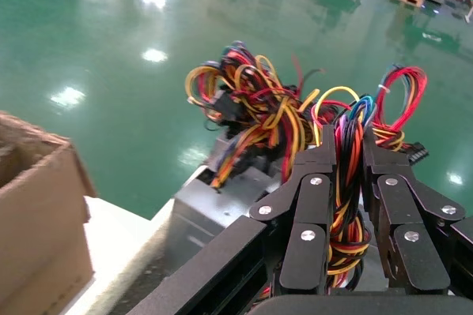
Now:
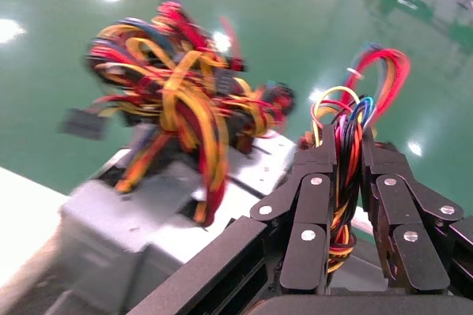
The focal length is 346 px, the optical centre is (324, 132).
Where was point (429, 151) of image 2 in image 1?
[471, 179]
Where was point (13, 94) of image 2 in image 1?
[87, 147]
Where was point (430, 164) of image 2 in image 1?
out of view
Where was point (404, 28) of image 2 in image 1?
[432, 61]
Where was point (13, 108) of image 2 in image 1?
[86, 159]
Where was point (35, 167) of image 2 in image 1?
hidden
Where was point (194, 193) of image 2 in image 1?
[268, 188]
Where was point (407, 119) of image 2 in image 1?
[444, 148]
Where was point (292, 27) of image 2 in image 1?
[323, 69]
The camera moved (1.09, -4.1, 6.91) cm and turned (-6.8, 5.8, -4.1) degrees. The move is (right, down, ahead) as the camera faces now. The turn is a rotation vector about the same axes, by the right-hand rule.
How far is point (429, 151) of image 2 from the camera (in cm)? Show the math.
Match in image 1: (471, 179)
Lens distortion: small
With the camera's turn undone = (471, 179) rotated by (6.8, -5.8, 4.1) degrees = (428, 145)
Disparity in y = 145 - 151 = -6 px, too small to triangulate
Depth: about 224.7 cm
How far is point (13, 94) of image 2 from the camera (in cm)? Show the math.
Match in image 1: (87, 147)
Lens distortion: small
With the camera's turn undone = (87, 147) rotated by (6.8, -5.8, 4.1) degrees = (31, 86)
Disparity in x = 31 - 13 = 18 px
Pixels from centre = 31 - 324 = -293 px
Depth = (focal length * move right - pixels from centre * move ahead) / disparity = (346 * 1.09 - (-293) * 6.91) / 18 = (377.14 - (-2024.63)) / 18 = 2401.77 / 18 = 133.4 cm
